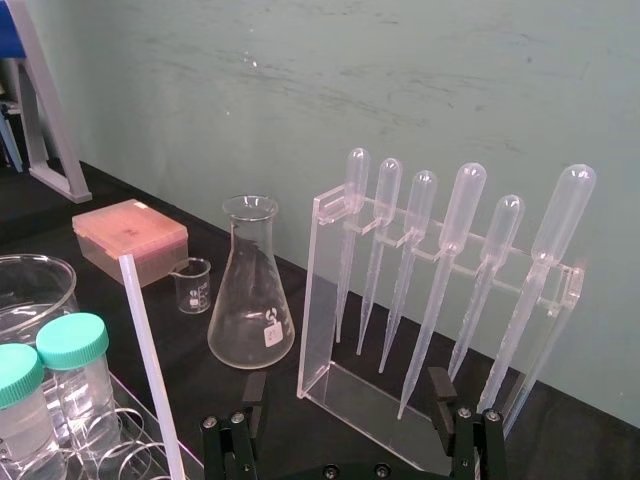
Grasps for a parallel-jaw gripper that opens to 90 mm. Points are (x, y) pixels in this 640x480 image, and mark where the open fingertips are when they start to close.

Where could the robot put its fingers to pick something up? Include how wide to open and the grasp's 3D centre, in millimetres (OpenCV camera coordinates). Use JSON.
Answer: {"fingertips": [[210, 248], [289, 246]], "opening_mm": 65, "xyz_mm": [-61, 1, 328]}

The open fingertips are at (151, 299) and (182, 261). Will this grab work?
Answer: No

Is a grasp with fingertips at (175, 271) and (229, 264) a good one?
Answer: No

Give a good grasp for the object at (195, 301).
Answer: [[163, 295], [222, 286]]

